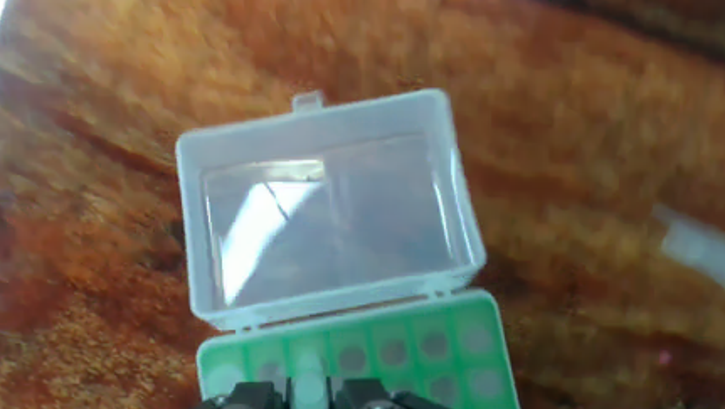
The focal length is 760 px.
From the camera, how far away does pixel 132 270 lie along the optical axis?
18.71 inches

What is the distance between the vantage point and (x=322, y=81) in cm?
47.5

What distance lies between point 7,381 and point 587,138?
396mm

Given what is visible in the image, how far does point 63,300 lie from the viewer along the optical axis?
0.47 meters

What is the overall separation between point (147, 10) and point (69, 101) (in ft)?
0.25

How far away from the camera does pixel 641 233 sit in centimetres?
48.7

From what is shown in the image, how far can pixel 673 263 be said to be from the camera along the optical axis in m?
0.49

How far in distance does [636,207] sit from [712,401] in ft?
0.42

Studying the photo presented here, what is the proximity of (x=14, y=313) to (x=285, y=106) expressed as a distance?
216 mm

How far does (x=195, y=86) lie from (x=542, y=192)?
8.97 inches

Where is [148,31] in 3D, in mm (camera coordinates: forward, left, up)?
(470, 134, 109)

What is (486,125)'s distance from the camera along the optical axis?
18.92 inches

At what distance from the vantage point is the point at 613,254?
48.7 centimetres

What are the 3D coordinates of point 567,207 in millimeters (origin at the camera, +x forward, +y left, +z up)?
(484, -128, -2)

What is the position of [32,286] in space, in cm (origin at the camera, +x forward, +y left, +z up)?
(47.3, 20.8, -5.2)

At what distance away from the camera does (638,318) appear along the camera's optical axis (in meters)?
0.49

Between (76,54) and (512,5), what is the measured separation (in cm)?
27.5

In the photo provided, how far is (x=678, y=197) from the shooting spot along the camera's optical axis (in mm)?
487
